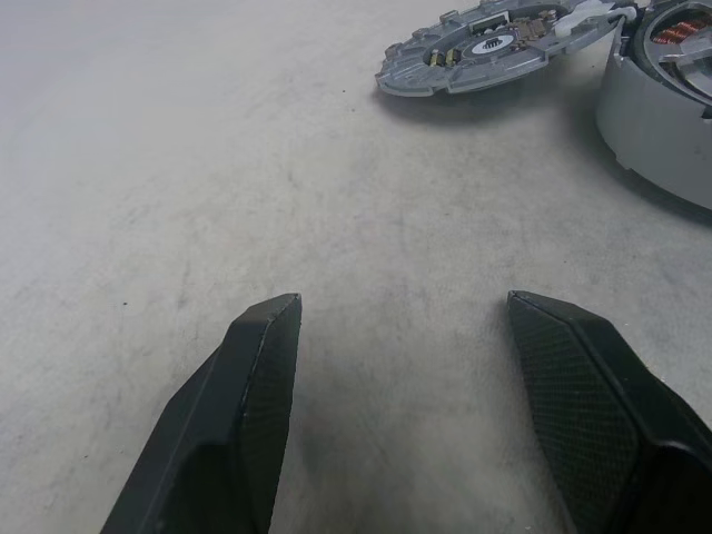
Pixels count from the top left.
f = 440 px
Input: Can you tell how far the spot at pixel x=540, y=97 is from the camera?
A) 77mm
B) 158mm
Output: B)
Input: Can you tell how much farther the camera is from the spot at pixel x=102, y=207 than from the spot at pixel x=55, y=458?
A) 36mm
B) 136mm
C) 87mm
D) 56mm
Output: D)
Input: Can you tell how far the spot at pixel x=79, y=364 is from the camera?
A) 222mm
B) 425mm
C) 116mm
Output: C)
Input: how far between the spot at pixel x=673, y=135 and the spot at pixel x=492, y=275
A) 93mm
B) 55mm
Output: B)
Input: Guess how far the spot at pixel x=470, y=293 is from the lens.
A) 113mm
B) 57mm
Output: A)
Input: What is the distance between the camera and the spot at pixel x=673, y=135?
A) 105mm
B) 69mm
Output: A)
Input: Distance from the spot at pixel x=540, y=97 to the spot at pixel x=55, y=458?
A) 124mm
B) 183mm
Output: B)
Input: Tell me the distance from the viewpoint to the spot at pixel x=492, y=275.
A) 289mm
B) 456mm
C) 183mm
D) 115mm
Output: D)
